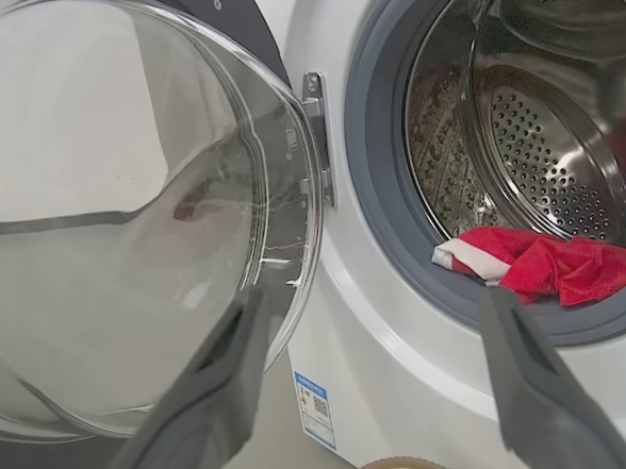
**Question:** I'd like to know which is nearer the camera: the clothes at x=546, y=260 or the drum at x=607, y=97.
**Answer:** clothes

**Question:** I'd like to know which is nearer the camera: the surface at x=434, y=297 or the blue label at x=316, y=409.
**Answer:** surface at x=434, y=297

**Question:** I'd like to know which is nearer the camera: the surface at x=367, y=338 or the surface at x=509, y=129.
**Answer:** surface at x=367, y=338

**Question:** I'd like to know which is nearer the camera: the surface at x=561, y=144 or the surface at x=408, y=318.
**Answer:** surface at x=408, y=318

